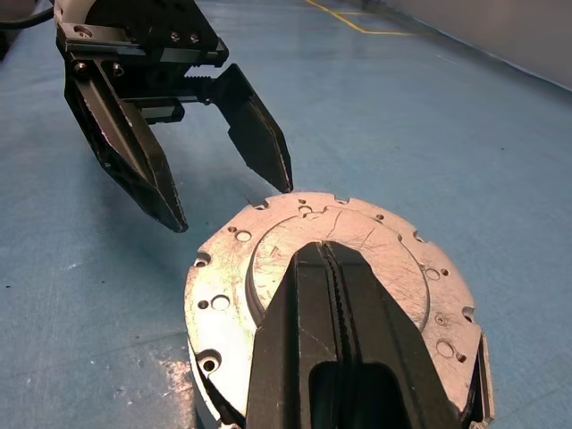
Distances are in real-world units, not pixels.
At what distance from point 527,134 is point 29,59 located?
0.61m

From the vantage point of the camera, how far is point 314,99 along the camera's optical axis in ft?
1.39

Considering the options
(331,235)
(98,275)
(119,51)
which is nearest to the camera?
(331,235)

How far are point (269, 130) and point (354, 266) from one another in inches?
4.64

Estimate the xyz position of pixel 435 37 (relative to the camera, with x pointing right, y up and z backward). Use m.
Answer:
(0.357, 0.414, -0.814)

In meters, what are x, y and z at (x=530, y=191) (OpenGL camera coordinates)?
(0.225, 0.021, -0.317)

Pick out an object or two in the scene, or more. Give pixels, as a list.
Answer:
- lid [374, 259]

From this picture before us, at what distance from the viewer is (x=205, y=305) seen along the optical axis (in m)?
0.10

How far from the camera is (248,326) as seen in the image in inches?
3.70

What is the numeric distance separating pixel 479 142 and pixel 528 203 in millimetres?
112

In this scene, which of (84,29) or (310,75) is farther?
(310,75)

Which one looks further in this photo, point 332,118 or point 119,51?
point 332,118

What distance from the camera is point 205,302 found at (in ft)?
0.33

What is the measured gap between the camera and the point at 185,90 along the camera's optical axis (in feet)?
0.61

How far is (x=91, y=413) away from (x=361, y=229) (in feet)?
0.43

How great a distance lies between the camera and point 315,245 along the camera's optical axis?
9.3 cm

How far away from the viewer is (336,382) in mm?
62

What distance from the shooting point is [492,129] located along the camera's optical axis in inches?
16.64
